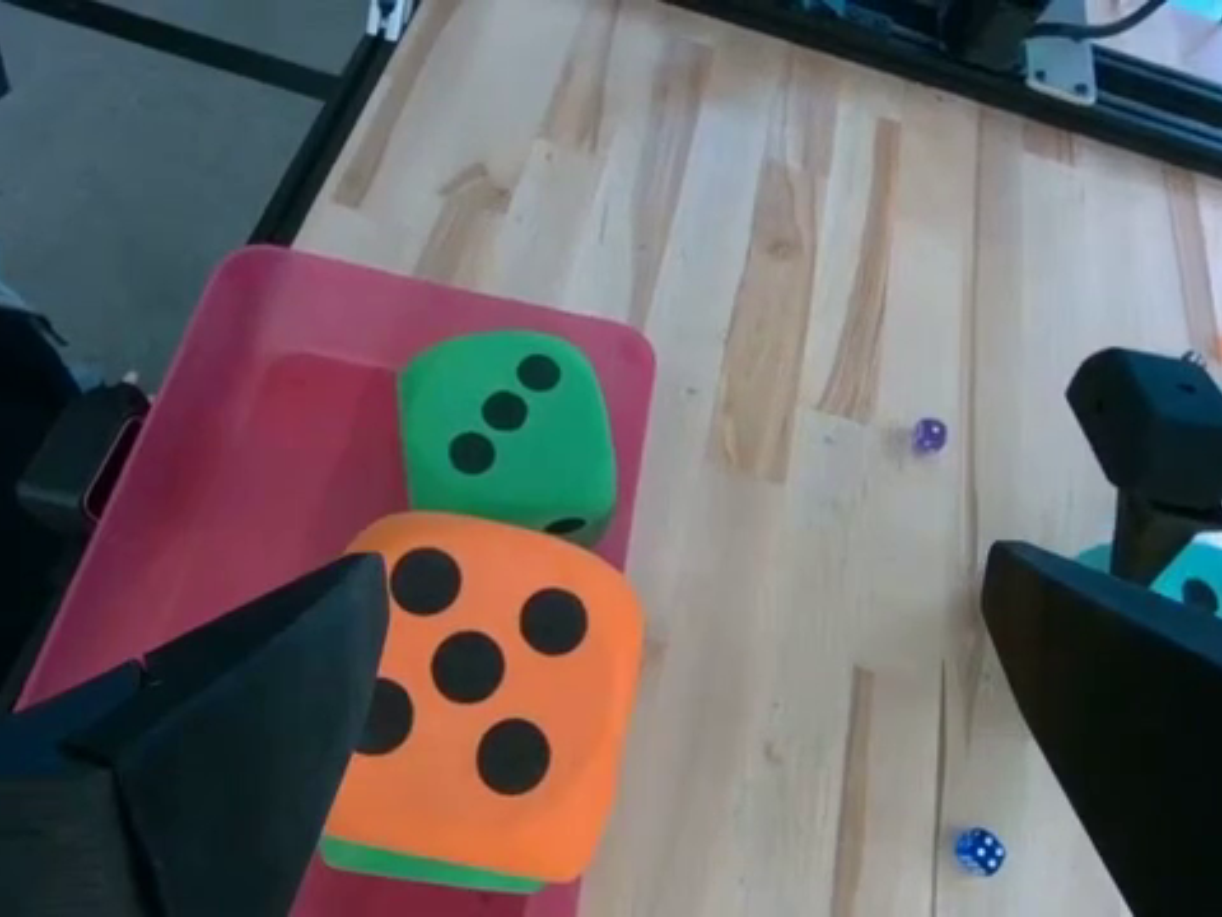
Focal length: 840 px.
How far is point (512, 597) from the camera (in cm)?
20.4
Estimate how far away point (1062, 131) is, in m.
0.571
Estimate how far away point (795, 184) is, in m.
0.504
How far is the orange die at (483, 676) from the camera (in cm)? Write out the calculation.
Physical size ≈ 7.8 cm
Endpoints: (455, 861), (507, 526)
Apparent size = √((507 - 455)² + (861 - 526)²) = 339 px
Distance = focal length · physical size / apparent size = 840 · 7.8 / 339 = 19.3 cm
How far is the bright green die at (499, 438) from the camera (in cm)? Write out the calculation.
Physical size ≈ 7.6 cm
Endpoints: (403, 438), (609, 438)
Apparent size = 609 - 403 = 206 px
Distance = focal length · physical size / apparent size = 840 · 7.6 / 206 = 31.0 cm
